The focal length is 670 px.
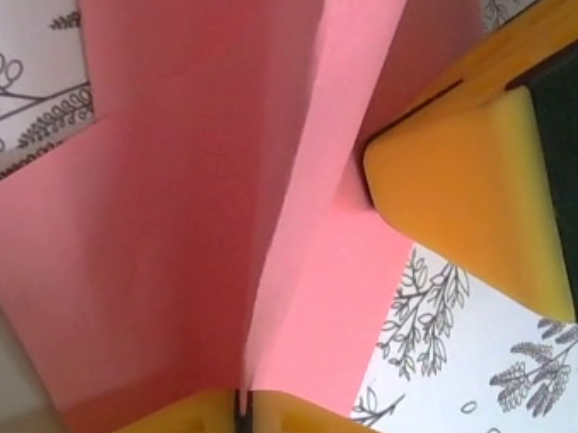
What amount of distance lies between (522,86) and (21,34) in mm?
65

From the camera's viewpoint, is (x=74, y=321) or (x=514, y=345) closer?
(x=74, y=321)

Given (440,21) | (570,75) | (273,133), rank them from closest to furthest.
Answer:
(570,75), (273,133), (440,21)

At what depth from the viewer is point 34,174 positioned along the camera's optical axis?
0.083 meters

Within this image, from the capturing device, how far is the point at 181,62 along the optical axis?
0.098 metres

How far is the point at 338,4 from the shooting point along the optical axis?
0.119 metres

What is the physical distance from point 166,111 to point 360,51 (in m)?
0.044

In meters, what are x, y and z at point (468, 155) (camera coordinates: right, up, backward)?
(0.025, 0.009, -0.096)

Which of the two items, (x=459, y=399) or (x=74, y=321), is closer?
(x=74, y=321)

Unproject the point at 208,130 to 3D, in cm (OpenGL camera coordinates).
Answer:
(-1.3, 1.3, -10.2)

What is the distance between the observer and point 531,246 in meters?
0.095

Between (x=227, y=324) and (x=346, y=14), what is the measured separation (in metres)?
0.059

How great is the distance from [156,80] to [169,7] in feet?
0.038

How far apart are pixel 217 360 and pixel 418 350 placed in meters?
0.049

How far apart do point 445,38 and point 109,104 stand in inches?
3.10

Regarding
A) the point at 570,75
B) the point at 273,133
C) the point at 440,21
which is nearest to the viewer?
the point at 570,75

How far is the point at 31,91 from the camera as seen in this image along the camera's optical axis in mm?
83

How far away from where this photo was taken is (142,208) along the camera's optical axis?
9.4cm

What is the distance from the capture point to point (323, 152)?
0.116 metres

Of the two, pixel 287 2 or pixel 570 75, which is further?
pixel 287 2

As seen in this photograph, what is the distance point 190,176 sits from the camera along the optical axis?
0.328ft

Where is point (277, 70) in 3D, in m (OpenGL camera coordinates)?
(-0.002, 0.025, -0.112)

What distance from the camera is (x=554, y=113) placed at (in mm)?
86
